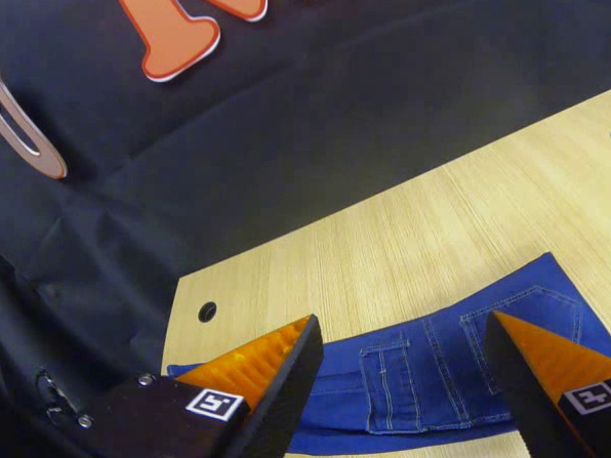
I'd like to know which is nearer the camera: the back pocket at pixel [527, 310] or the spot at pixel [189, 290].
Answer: the back pocket at pixel [527, 310]
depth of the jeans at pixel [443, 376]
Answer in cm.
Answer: 28.1 cm
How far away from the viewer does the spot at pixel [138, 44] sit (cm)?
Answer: 31.6 cm
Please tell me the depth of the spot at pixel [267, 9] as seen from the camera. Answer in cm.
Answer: 29.3 cm
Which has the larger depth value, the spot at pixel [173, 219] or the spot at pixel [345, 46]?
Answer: the spot at pixel [173, 219]
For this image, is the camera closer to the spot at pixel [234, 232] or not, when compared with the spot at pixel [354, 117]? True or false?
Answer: false
